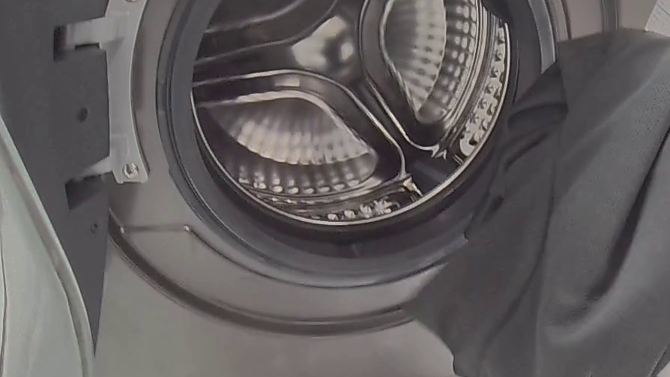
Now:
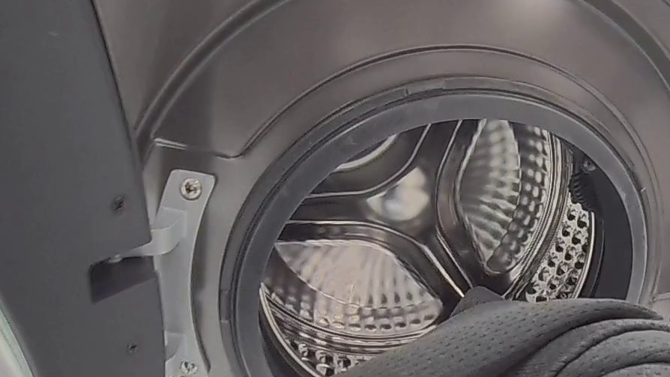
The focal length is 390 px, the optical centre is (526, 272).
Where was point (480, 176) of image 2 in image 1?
[407, 26]
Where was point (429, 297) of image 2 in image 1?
[363, 146]
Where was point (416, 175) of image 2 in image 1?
[341, 24]
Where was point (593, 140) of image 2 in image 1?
out of view
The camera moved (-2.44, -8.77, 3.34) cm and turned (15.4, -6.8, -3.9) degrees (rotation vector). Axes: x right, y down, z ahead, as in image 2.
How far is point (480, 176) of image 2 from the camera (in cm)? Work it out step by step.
Same point in image 1: (407, 26)
Lens distortion: too large to triangulate
Estimated depth ≈ 54.2 cm
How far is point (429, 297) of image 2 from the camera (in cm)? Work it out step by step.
Same point in image 1: (363, 146)
Lens distortion: too large to triangulate
Estimated depth ≈ 59.4 cm
